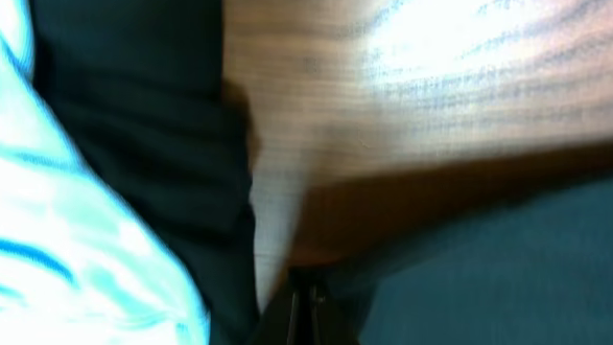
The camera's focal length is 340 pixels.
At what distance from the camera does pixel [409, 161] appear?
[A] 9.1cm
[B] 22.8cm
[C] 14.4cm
[C]
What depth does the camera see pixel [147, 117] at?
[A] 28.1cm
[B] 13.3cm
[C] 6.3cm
[B]
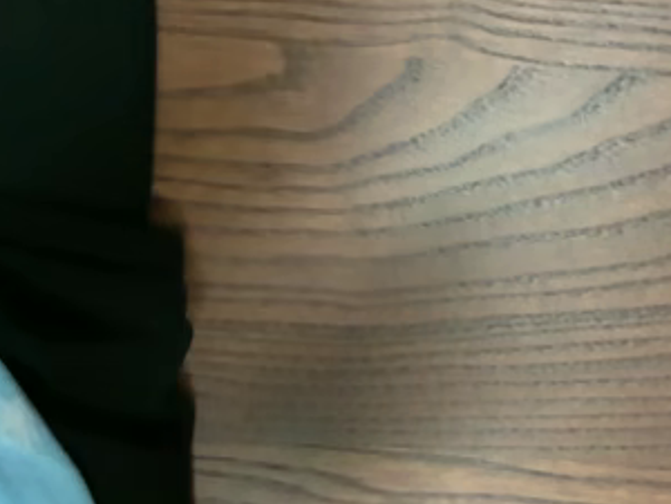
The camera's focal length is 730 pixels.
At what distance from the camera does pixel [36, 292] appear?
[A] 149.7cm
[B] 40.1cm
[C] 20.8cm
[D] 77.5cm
[C]
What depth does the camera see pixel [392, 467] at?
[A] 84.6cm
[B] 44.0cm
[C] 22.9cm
[C]
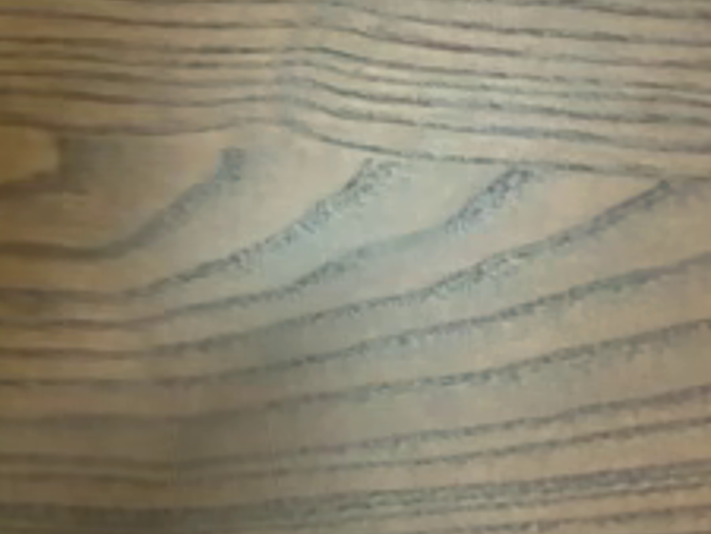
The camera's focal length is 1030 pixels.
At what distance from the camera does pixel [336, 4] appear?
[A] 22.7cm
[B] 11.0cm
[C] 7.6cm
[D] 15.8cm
[A]
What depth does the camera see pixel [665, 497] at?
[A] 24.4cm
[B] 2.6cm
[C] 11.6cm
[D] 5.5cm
[A]
